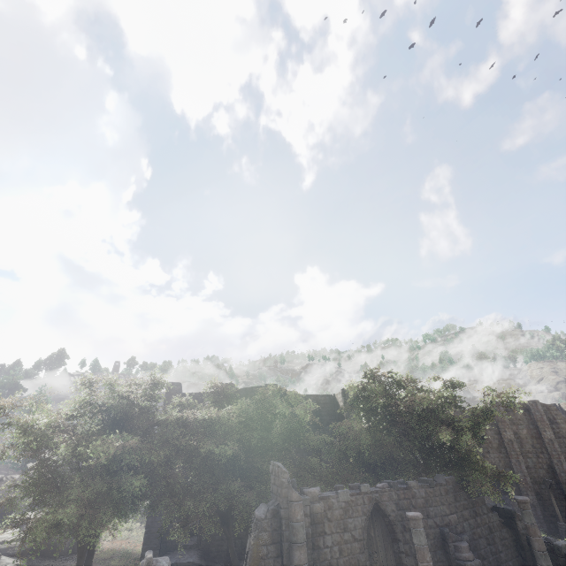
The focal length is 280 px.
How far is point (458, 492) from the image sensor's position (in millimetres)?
15672

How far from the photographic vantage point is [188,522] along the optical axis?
15289 mm

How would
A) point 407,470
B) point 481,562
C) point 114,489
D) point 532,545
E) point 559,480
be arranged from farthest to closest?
point 559,480 > point 407,470 > point 481,562 > point 532,545 > point 114,489

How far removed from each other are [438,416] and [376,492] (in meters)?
6.47

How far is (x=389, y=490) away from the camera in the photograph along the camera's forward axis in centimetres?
1433

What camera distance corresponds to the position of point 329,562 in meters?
12.0

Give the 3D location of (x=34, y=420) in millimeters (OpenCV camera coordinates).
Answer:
(-10943, 6067, 12484)

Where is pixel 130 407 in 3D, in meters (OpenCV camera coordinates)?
(-7.90, 6.44, 14.66)

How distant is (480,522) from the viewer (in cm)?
1535

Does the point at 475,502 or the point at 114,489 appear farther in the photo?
the point at 475,502

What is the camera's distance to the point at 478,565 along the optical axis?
13.4 metres

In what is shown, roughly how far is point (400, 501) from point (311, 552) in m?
5.41

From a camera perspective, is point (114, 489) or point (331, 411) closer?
point (114, 489)

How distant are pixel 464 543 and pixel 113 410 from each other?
735 inches

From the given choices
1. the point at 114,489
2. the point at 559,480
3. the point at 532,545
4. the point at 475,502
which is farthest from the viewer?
the point at 559,480

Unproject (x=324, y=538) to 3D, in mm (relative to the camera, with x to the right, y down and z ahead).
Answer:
(1783, 11065, 12273)

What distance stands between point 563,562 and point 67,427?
1042 inches

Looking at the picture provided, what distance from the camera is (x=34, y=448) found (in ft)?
45.4

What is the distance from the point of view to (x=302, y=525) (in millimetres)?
11656

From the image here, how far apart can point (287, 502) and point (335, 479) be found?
7.26 metres

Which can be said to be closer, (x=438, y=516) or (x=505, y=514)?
(x=438, y=516)

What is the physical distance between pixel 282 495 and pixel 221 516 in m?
8.19

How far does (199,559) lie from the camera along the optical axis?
66.8 ft
